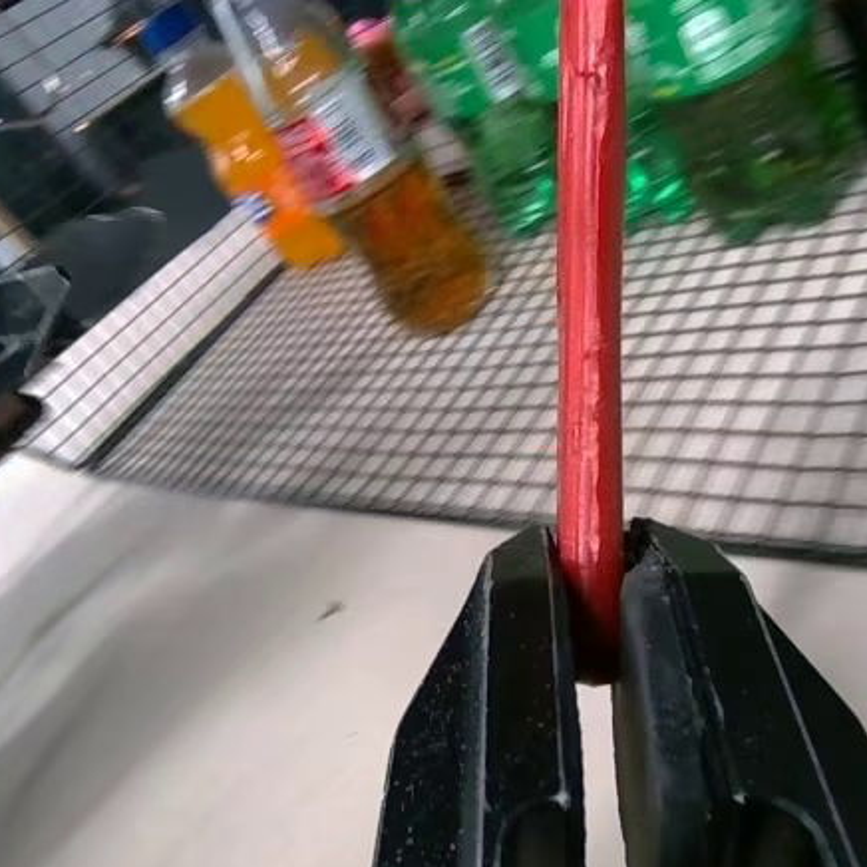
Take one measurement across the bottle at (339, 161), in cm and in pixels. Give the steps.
Physical span ≈ 4.3 cm
Edges: (304, 184), (390, 130)
Span in pixels = √((390 - 304)² + (184 - 130)²) = 102 px
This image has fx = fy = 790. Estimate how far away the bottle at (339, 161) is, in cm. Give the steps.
Depth = focal length × physical span / span in pixels = 790 × 4.3 / 102 = 33.3 cm
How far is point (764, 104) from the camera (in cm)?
26.7
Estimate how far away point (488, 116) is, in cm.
35.0
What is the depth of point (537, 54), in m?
0.309
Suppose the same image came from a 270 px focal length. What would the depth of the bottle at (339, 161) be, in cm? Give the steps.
Depth = focal length × physical span / span in pixels = 270 × 4.3 / 102 = 11.4 cm
